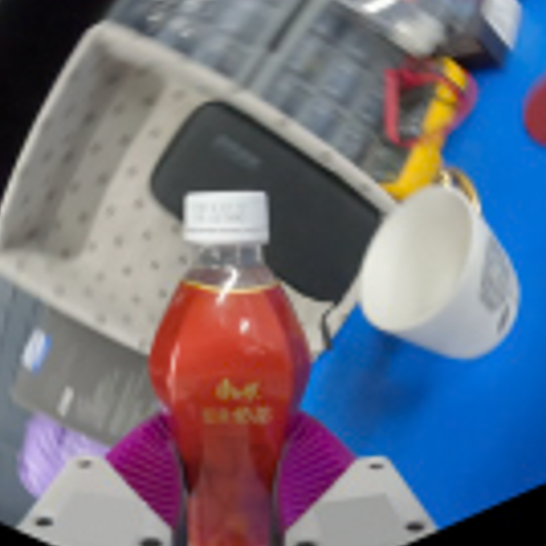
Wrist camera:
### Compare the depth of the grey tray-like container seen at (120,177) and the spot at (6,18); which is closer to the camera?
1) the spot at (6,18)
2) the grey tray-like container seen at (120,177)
1) the spot at (6,18)

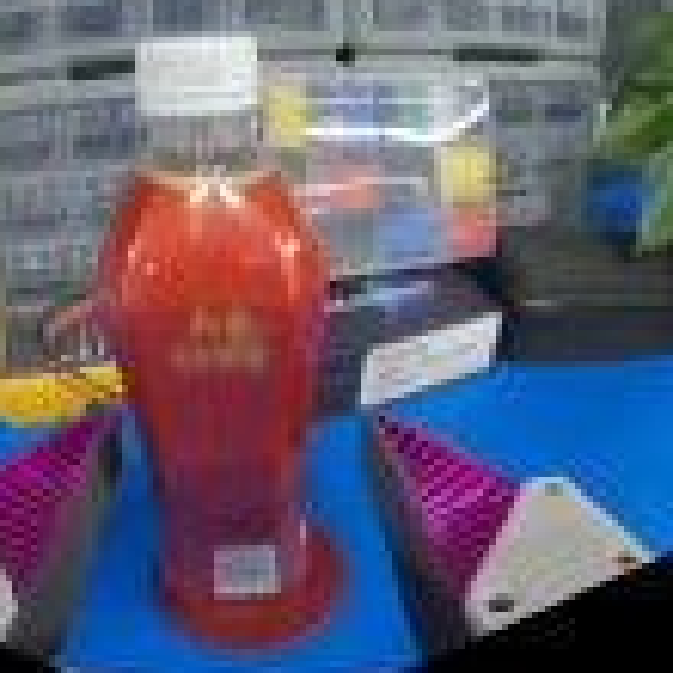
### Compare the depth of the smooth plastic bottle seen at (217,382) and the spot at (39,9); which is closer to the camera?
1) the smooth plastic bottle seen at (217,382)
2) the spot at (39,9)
1) the smooth plastic bottle seen at (217,382)

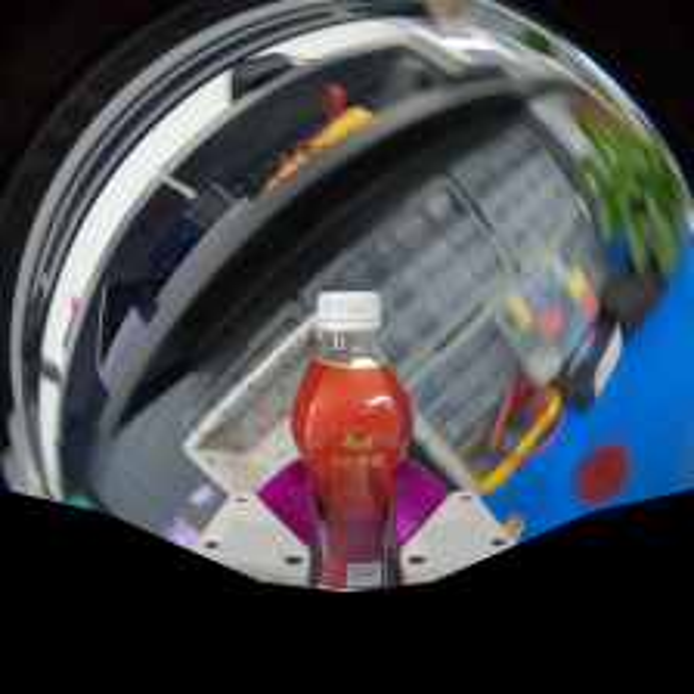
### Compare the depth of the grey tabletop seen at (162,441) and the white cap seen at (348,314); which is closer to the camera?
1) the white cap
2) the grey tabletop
1) the white cap

